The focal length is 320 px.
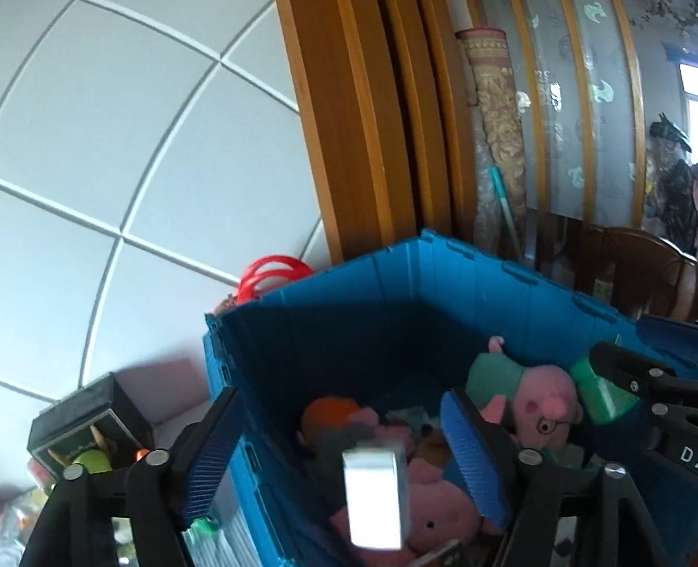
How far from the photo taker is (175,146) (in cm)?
54.4

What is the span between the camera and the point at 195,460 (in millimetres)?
69

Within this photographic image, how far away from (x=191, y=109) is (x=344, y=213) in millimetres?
411

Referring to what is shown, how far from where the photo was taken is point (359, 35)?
1.764 feet

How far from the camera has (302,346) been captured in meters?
0.519

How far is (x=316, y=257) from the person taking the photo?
81.5 cm

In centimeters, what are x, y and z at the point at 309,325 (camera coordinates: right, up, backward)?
(-6.4, -6.9, -51.5)

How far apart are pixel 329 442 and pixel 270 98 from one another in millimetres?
698

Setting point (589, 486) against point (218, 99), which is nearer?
point (589, 486)

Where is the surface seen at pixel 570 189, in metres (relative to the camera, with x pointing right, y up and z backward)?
(0.904, 0.400, -1.054)

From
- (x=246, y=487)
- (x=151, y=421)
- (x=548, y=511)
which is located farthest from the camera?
(x=151, y=421)

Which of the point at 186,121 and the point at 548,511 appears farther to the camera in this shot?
the point at 186,121

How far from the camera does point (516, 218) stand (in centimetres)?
102.8

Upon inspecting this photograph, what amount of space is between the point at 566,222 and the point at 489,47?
2.611 feet

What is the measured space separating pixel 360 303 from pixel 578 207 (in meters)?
1.106

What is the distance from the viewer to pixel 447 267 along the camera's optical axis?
0.521m

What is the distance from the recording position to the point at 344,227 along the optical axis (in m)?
0.713

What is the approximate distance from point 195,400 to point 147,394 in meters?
0.129

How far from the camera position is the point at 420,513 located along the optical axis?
0.266 meters

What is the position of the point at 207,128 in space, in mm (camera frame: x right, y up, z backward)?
(-292, 330, -571)

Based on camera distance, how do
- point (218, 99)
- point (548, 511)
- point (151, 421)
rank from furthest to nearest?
point (151, 421) → point (218, 99) → point (548, 511)

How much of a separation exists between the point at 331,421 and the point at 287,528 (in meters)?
0.338

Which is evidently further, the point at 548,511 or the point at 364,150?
the point at 364,150
